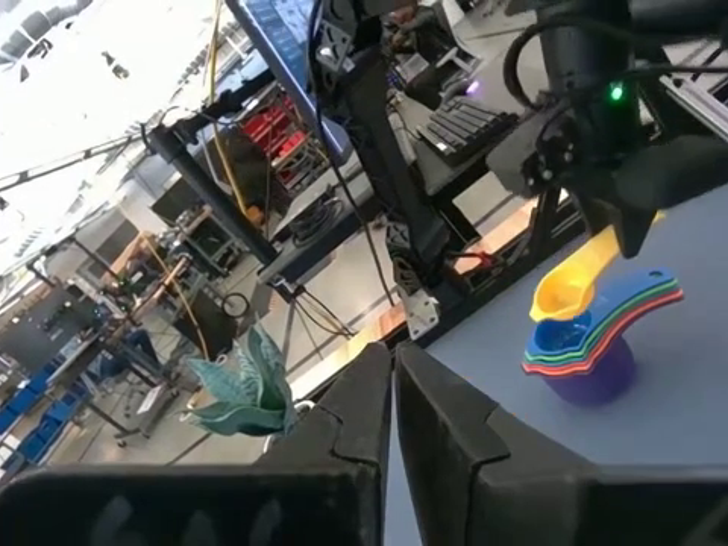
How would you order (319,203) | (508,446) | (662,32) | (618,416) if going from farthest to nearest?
(319,203), (618,416), (662,32), (508,446)

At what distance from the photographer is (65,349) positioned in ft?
12.79

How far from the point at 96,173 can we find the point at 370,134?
4659mm

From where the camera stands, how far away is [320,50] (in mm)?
481

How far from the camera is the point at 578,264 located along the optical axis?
40.6cm

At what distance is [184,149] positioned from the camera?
106.7 centimetres

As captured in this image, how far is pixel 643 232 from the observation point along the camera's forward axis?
0.38 m

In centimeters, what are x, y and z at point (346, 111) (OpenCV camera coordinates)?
(-1.9, -16.9, 51.4)

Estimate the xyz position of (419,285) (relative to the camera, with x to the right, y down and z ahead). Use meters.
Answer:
(0.081, 0.019, 0.728)

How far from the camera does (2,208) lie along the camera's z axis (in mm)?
4201

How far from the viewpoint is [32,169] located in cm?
394.3

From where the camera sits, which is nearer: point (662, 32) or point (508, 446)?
point (508, 446)

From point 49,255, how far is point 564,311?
503.0cm

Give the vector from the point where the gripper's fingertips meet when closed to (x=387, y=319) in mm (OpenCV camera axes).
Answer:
(33, 60, 737)

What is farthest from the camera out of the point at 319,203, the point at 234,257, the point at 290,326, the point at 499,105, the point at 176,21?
the point at 234,257

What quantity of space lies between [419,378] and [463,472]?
0.082 feet

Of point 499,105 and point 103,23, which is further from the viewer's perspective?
point 103,23

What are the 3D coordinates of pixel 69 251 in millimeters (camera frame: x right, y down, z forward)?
(-2728, -203, 4421)

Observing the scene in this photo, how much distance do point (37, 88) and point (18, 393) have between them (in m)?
2.78

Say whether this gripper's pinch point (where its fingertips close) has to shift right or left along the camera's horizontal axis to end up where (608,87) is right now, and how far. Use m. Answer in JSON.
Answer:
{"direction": "right", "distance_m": 0.160}

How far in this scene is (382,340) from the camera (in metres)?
0.79

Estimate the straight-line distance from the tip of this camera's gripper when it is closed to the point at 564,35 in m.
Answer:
0.31

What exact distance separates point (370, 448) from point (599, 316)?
42.9 centimetres

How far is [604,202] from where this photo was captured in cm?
38.7

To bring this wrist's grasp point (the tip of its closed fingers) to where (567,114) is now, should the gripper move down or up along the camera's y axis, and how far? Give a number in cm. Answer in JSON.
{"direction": "up", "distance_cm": 13.2}

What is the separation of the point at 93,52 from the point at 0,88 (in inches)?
29.16

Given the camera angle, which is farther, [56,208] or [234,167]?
[56,208]
